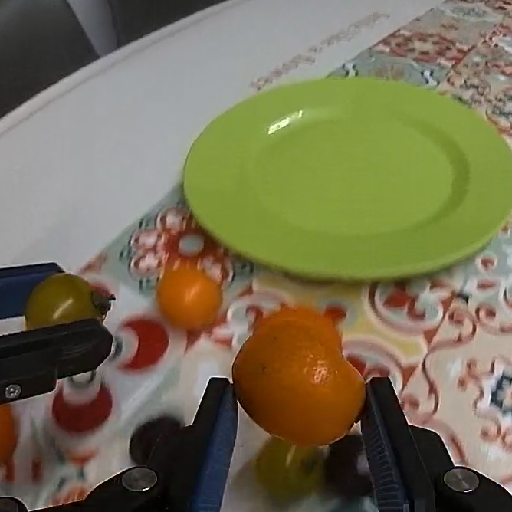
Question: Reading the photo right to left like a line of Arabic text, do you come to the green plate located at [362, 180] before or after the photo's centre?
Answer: before

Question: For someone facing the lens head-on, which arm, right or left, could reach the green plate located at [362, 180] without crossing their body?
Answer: left

